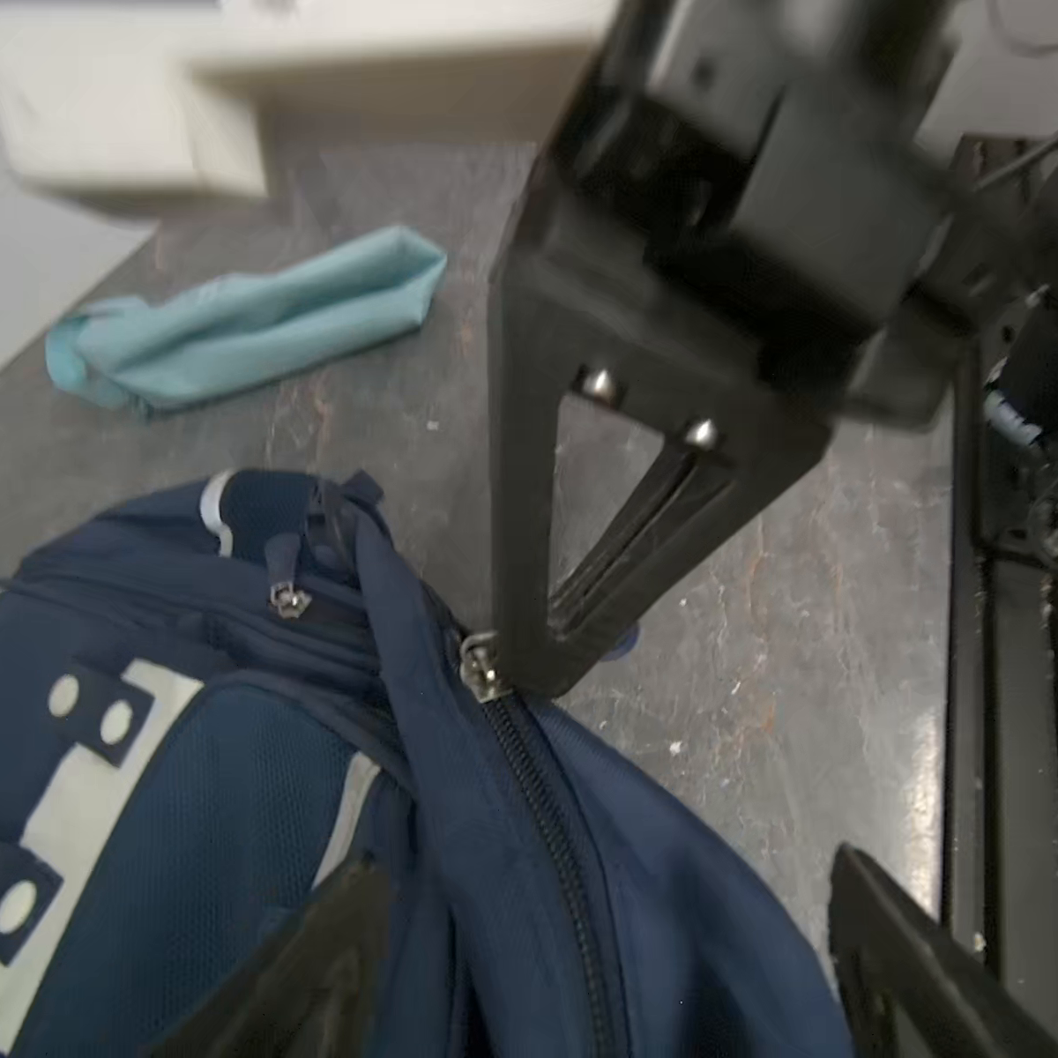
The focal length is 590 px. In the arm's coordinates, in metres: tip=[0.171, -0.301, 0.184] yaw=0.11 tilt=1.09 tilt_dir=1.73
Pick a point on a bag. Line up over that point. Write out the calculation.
Bag: at (166, 809)
Spot straight below the gripper: (626, 915)
Gap right in the image ≈ -0.169 m
Gap up in the image ≈ 0.038 m
Image right, in the arm's axes = (cos(yaw), sin(yaw)) = (cos(0.11), sin(0.11)) = (0.994, 0.110)
Image up, in the arm's axes = (-sin(yaw), cos(yaw)) = (-0.110, 0.994)
Move = gap right × image right + gap up × image up = -0.169 × (0.994, 0.110) + 0.038 × (-0.110, 0.994) = (-0.172, 0.019) m
Goal = tip + move = (0.171, -0.301) + (-0.172, 0.019) = (-0.001, -0.282) m
Distance to move = √((-0.172)² + 0.019²) = 0.173 m
Lined up before the move (within 0.02 m)? 0.173 ≥ 0.02, so no
